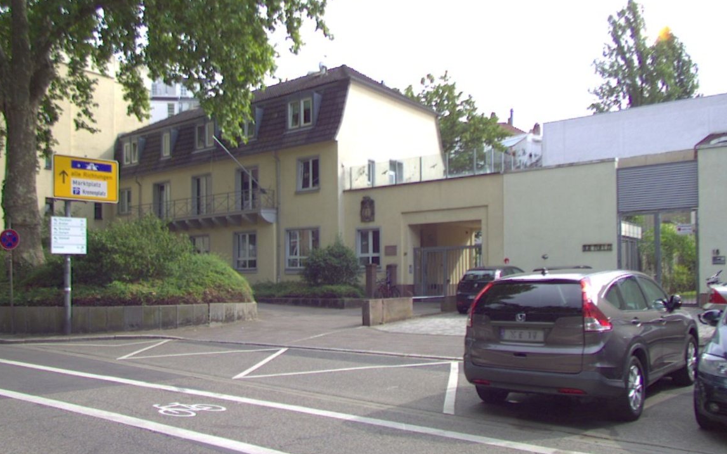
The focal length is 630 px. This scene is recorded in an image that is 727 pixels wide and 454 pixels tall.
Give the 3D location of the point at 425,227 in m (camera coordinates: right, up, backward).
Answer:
(2.78, -0.08, -29.73)

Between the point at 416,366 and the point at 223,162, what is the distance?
23.3 meters

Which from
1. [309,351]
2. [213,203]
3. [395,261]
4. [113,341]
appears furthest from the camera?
[213,203]

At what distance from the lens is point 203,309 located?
18.4 m

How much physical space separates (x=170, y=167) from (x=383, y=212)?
565 inches

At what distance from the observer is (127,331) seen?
17.4m

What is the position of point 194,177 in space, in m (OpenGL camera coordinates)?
(-9.40, 2.65, -34.51)

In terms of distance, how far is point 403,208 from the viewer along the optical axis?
27.3m

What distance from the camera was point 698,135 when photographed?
5040 centimetres

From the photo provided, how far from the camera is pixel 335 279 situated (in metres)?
25.6

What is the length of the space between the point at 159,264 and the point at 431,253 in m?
12.2

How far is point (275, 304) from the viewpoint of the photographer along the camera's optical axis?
26075mm

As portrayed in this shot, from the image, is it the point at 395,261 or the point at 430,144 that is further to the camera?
the point at 430,144

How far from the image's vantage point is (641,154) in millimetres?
52488

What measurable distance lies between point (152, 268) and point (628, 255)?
56.1 feet

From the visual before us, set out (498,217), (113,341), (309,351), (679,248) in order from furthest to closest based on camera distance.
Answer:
(679,248) > (498,217) > (113,341) > (309,351)

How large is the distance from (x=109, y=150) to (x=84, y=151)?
1.81 m

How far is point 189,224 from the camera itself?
33.1m

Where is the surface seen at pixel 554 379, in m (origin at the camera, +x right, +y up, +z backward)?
(1.96, -1.54, -6.74)

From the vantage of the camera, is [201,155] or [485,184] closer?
[485,184]

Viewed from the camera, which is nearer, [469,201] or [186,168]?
[469,201]

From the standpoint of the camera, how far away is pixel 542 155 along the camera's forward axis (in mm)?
56814

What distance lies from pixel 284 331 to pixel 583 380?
39.2 feet
